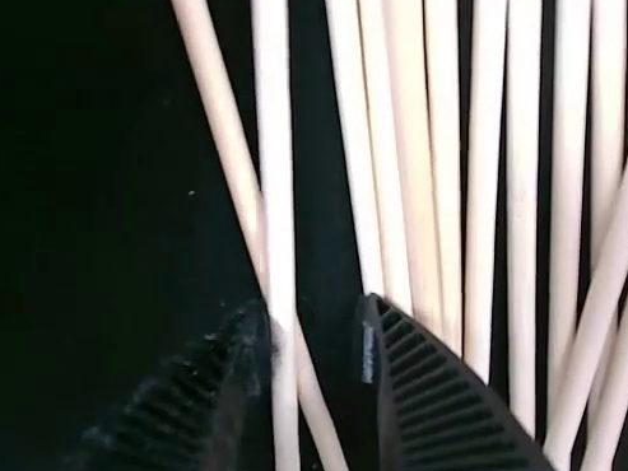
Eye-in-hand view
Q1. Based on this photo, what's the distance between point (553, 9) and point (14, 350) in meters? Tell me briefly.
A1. Measured point to point, point (553, 9) and point (14, 350) are 0.131 m apart.

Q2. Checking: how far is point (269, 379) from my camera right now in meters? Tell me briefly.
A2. The z-distance from the camera to point (269, 379) is 0.129 m.

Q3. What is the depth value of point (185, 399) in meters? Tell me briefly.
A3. The depth of point (185, 399) is 0.099 m.

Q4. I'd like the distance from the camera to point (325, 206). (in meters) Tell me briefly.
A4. Point (325, 206) is at a depth of 0.119 m.

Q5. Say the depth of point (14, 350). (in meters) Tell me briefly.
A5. The estimated depth of point (14, 350) from the camera is 0.127 m.

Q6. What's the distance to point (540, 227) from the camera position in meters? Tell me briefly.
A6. Point (540, 227) appears at a camera distance of 0.125 m.

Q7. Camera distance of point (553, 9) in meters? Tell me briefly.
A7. The camera is separated from point (553, 9) by 0.110 m.

